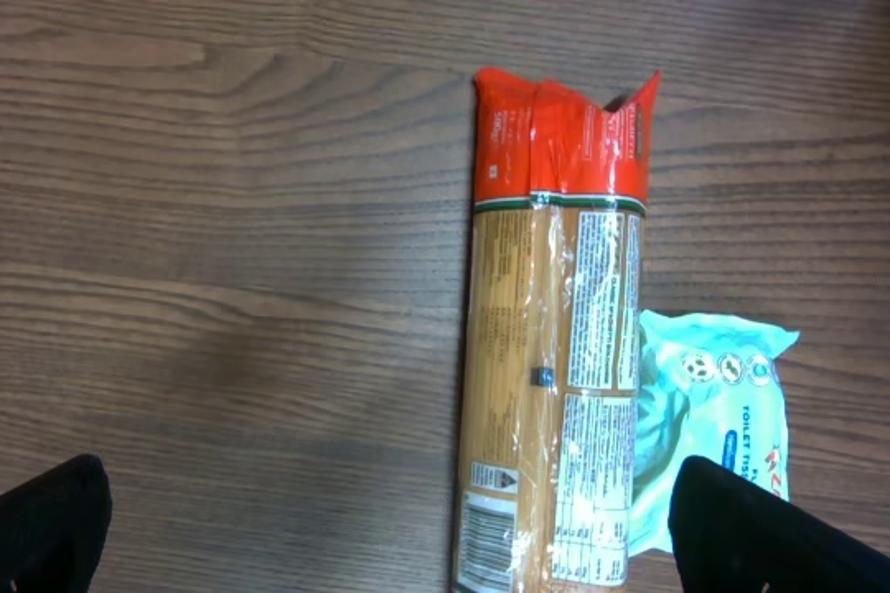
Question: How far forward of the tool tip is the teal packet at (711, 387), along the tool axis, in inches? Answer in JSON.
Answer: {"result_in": 5.1}

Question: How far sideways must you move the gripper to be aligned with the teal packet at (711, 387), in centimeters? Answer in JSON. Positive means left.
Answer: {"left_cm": -15.0}

